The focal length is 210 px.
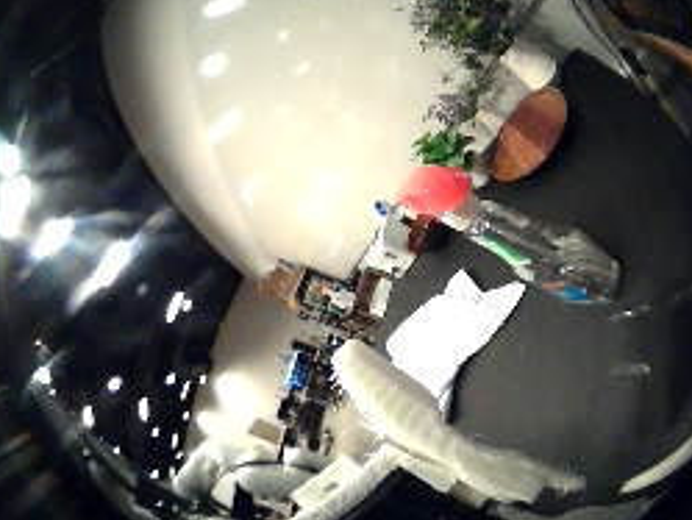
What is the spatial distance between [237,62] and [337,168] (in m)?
0.751

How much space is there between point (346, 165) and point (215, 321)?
6461 mm

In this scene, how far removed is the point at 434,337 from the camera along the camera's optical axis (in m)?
0.439

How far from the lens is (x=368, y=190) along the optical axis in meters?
1.128

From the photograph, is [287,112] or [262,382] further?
[262,382]

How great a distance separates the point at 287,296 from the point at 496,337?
2.503 meters

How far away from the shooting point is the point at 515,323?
276 millimetres

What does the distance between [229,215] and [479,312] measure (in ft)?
10.553

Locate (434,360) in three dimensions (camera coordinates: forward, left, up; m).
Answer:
(0.414, -0.184, -0.224)

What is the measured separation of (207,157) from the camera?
1849 millimetres

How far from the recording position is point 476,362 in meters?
0.335

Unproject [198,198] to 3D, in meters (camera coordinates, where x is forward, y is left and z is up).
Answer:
(2.843, 2.296, 0.844)

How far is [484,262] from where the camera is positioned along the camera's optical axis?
0.416 metres

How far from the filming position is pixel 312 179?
1227mm

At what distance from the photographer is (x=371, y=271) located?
1852mm

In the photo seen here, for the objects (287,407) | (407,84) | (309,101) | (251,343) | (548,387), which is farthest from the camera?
(251,343)

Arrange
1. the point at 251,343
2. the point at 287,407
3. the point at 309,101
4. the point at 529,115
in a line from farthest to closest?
the point at 251,343, the point at 287,407, the point at 309,101, the point at 529,115

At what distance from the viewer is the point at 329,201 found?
53.74 inches

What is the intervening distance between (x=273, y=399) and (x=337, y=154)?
611.8cm

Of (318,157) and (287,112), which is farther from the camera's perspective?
(318,157)

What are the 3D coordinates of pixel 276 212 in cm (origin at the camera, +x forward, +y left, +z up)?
(178.7, 61.2, 39.4)

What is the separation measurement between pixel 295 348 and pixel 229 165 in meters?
4.730

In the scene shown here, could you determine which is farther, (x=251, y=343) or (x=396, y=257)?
(x=251, y=343)
